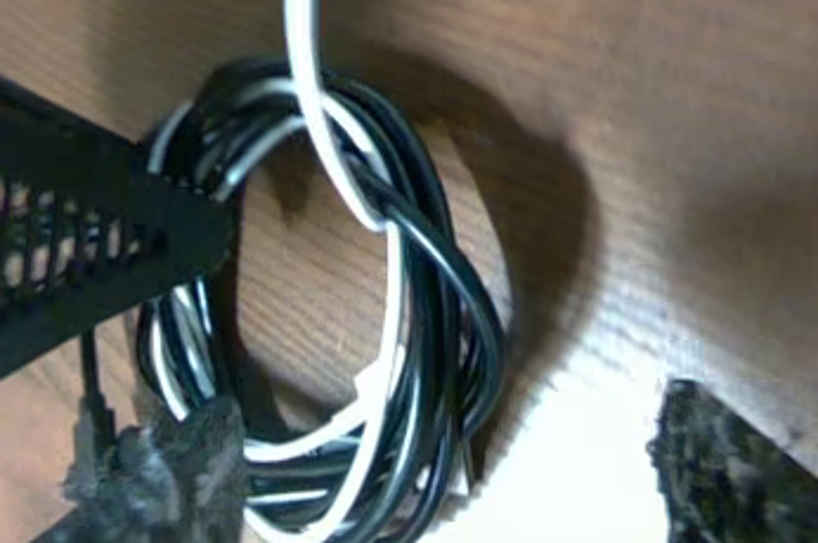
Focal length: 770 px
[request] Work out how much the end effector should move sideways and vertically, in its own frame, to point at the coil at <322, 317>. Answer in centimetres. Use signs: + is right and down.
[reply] [-2.7, 3.4]
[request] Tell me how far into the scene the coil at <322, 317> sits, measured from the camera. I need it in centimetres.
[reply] 18.7
